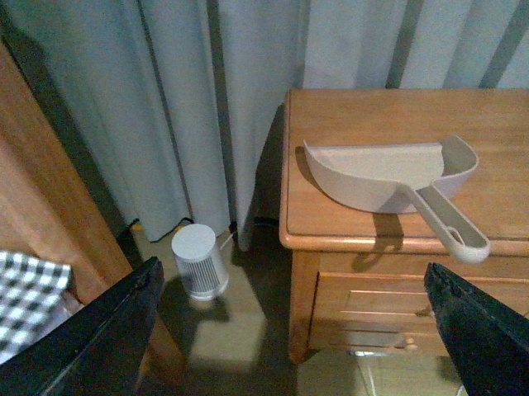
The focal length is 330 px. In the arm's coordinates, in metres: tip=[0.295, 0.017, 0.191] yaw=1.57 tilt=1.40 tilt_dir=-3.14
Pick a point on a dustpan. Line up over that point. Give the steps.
Dustpan: at (380, 170)
Spot straight below the gripper: below the picture
Offset right in the picture ~ 0.158 m
Offset up in the picture ~ 0.336 m
Picture right, in the arm's axes = (cos(yaw), sin(yaw)) = (cos(1.57), sin(1.57)) = (0.001, 1.000)
Picture up, in the arm's axes = (-sin(yaw), cos(yaw)) = (-1.000, 0.001)
Move = offset right * picture right + offset up * picture up = 0.158 * (0.001, 1.000) + 0.336 * (-1.000, 0.001) = (-0.336, 0.158) m
New position = tip + move = (0.295, 0.017) + (-0.336, 0.158) = (-0.041, 0.175) m
Distance to move = sqrt((-0.336)**2 + 0.158**2) = 0.371 m
Already lined up (within 0.02 m)? 0.371 >= 0.02, so no
